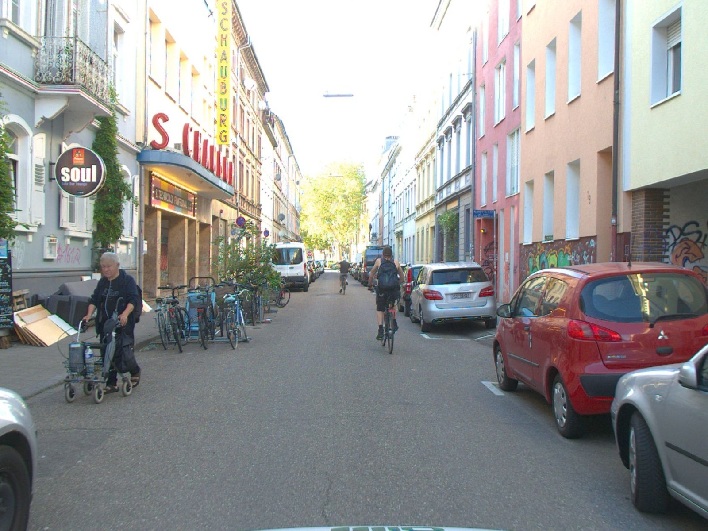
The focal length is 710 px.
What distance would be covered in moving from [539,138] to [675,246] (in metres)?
7.46

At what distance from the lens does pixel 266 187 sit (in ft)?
202

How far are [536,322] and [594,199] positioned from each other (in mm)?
9520

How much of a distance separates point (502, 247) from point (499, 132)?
158 inches

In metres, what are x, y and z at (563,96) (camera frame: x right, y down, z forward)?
(5.40, -4.16, 18.41)

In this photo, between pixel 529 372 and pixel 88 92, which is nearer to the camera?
pixel 529 372

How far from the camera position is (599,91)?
15.9 metres

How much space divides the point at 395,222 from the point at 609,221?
53532 millimetres

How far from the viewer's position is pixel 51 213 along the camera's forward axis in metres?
14.8

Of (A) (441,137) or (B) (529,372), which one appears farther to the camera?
(A) (441,137)

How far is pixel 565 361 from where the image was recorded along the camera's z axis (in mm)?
6534

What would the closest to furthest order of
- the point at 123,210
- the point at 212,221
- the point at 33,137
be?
the point at 33,137
the point at 123,210
the point at 212,221

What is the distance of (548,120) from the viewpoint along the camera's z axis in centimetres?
1969

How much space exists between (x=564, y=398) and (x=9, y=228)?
9.56m

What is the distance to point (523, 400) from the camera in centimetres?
837

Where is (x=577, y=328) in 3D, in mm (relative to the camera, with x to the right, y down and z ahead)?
(2016, 537, 6471)

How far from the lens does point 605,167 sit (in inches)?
624

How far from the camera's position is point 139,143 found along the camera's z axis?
21027 mm

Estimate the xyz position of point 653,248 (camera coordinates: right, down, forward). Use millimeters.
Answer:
(5769, -307, 13771)

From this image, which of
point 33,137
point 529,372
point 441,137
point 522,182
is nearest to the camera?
point 529,372

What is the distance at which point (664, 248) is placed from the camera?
45.3 ft

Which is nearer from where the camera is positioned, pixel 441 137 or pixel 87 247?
pixel 87 247

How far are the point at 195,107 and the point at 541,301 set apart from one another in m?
24.5
